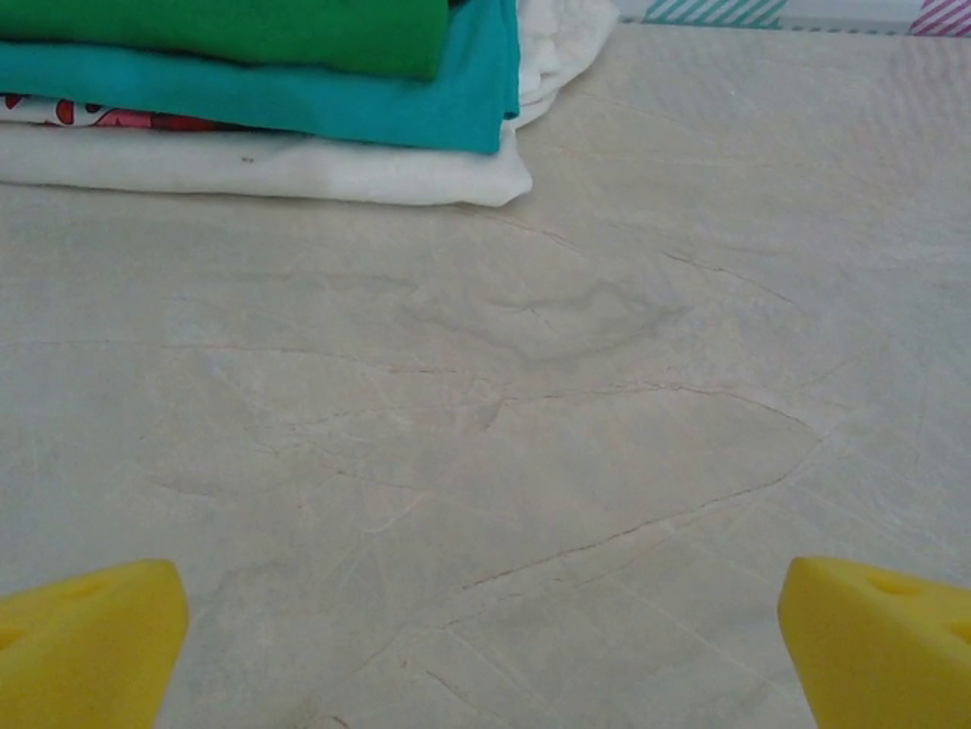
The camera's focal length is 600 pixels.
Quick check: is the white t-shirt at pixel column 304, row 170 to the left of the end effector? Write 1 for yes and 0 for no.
1
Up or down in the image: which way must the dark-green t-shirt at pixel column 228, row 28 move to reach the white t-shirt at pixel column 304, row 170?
Down
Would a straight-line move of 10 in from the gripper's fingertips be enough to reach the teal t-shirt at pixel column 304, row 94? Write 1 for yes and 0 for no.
1
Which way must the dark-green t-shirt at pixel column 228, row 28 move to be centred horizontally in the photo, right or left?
Right
